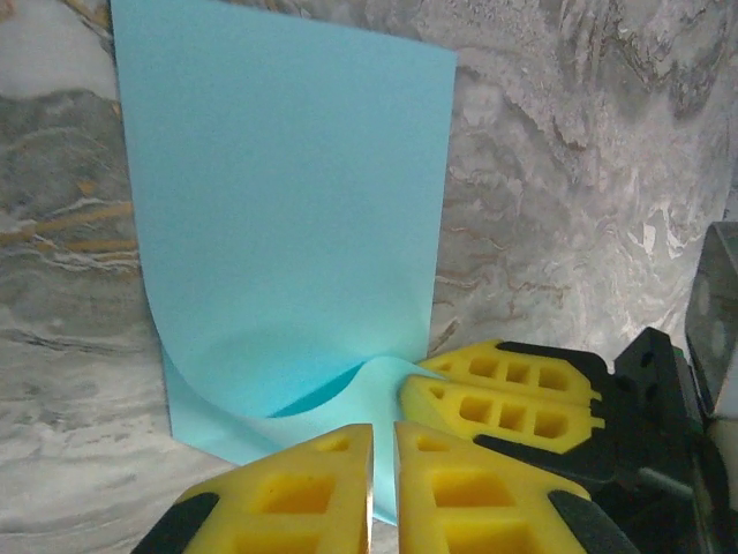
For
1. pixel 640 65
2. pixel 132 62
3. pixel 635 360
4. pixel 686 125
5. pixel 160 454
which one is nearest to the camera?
pixel 132 62

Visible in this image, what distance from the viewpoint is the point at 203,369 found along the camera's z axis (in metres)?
0.118

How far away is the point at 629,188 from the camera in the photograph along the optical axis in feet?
0.937

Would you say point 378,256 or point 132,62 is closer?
point 132,62

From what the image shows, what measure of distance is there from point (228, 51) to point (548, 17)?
0.144m

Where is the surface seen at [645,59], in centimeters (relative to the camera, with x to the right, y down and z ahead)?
(15.6, -12.6, 25.8)

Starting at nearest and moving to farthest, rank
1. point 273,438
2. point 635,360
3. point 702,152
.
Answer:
point 273,438
point 635,360
point 702,152

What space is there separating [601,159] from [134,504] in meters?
0.261

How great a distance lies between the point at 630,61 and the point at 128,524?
11.92 inches

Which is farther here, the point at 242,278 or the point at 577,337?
the point at 577,337

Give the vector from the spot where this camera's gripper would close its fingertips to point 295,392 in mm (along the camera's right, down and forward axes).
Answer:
(-26, 1, 47)

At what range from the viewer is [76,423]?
3.94 inches

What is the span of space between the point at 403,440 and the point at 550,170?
0.175 meters

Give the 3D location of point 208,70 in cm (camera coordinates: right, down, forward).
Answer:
(-3.8, -4.7, 10.1)

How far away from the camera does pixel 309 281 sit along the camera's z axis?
0.134 meters

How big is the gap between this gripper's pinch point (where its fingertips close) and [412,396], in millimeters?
70

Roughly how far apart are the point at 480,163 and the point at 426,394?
9.0 cm

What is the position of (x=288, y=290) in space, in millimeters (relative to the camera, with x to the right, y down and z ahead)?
(-25, 4, 130)

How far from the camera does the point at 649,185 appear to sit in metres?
0.310

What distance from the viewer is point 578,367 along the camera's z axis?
0.159m

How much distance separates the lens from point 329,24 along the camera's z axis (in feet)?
0.391

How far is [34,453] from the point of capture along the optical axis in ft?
0.314

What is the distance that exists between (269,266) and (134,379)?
0.043 meters

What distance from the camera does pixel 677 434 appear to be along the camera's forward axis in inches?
5.39

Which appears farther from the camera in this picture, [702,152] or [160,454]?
[702,152]

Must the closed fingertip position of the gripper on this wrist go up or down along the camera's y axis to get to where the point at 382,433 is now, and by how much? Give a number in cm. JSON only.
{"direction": "down", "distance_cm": 2.2}

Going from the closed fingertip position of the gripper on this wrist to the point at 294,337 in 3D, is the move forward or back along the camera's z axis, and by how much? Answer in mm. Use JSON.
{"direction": "forward", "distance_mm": 42}
